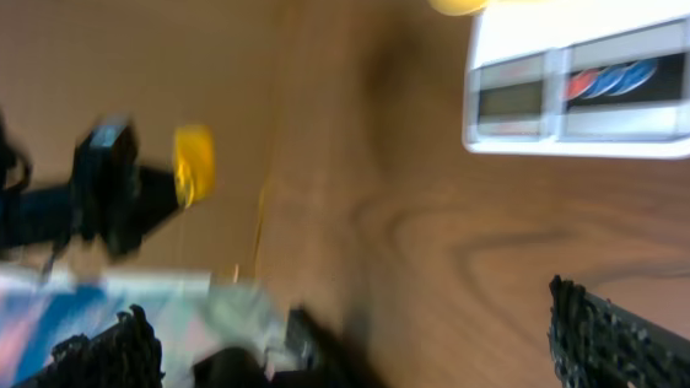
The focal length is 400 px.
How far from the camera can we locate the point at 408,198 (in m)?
0.395

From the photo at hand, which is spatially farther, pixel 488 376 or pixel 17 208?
pixel 17 208

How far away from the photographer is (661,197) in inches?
7.65

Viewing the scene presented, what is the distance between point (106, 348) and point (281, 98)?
0.852 meters

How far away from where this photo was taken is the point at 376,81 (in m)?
0.479

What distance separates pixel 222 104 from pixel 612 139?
2.743 feet

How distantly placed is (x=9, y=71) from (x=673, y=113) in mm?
996

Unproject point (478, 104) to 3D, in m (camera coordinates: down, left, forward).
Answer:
(-0.065, -0.097, 0.291)

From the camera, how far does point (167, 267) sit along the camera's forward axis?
35.65 inches

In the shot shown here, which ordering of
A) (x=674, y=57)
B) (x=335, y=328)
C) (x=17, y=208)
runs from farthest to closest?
1. (x=335, y=328)
2. (x=17, y=208)
3. (x=674, y=57)

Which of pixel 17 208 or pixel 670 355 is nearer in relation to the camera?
pixel 670 355

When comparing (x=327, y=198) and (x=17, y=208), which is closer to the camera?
(x=17, y=208)

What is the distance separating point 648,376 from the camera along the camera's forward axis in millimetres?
66

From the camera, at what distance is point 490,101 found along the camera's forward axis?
0.917 feet

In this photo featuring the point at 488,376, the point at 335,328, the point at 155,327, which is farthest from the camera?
the point at 155,327

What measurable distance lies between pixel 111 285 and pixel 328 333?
58.8cm

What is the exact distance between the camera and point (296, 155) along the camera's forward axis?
74.9 centimetres

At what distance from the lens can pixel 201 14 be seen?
87.0 centimetres

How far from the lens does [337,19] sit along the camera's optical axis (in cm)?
62.5

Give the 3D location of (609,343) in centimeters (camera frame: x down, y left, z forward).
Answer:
(2.8, -4.9, 7.5)

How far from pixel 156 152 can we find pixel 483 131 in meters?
0.775

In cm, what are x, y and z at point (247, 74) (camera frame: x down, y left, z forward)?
(-27.9, 22.8, 91.9)

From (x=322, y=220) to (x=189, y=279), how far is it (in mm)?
495
